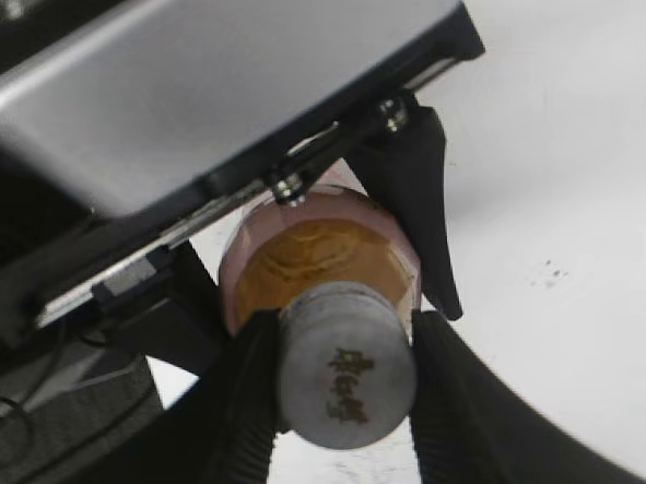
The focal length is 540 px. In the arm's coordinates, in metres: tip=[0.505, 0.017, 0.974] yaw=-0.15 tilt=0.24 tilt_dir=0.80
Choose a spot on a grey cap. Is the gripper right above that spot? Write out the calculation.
Grey cap: at (348, 379)
Going straight down, the gripper lands at: (347, 354)
Gap right in the image ~ -0.004 m
Gap up in the image ~ 0.004 m
Image right, in the arm's axes = (cos(yaw), sin(yaw)) = (cos(-0.15), sin(-0.15)) = (0.989, -0.149)
Image up, in the arm's axes = (-sin(yaw), cos(yaw)) = (0.149, 0.989)
Move = gap right * image right + gap up * image up = -0.004 * (0.989, -0.149) + 0.004 * (0.149, 0.989) = (-0.003, 0.005) m
New position = tip + move = (0.505, 0.017) + (-0.003, 0.005) = (0.502, 0.022) m
Distance to move = sqrt((-0.003)**2 + 0.005**2) = 0.006 m
Lined up (within 0.02 m)? 0.006 < 0.02, so yes
